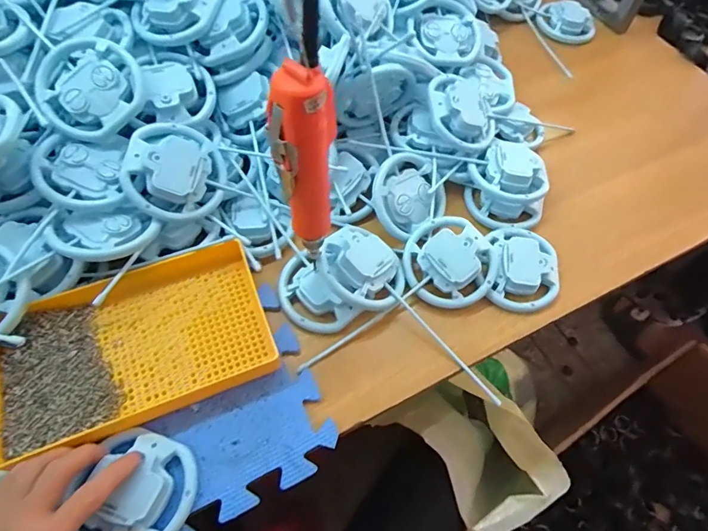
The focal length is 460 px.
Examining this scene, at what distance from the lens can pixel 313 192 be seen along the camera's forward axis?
14.44 inches

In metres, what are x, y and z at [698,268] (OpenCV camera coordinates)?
(0.948, 0.009, 1.193)

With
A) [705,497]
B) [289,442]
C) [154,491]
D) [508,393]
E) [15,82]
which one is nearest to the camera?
[154,491]

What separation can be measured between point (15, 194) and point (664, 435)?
1.442 meters

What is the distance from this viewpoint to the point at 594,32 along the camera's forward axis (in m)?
0.774

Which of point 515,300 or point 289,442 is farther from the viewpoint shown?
point 515,300

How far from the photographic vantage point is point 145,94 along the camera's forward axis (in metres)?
0.500

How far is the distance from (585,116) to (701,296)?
82.8 centimetres

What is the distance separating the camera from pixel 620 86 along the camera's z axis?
71.9 centimetres

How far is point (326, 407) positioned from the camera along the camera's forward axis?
45.1 cm

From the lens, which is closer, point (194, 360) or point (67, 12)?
point (194, 360)

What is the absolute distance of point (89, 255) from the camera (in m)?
0.466

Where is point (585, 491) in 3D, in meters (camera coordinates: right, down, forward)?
(0.576, 0.563, 1.099)

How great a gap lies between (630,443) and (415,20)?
121.6cm

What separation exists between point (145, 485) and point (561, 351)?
1177 millimetres

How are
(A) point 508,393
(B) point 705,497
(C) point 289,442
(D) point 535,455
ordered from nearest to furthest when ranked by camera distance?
(C) point 289,442
(D) point 535,455
(A) point 508,393
(B) point 705,497

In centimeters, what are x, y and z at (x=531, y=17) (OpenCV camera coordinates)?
(31.6, -44.2, 79.2)

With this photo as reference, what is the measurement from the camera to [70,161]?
0.485 meters

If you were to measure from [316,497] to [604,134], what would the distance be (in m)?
0.827

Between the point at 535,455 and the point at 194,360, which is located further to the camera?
the point at 535,455

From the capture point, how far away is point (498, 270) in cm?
50.3

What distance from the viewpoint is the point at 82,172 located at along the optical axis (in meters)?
0.491

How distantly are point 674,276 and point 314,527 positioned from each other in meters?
1.172
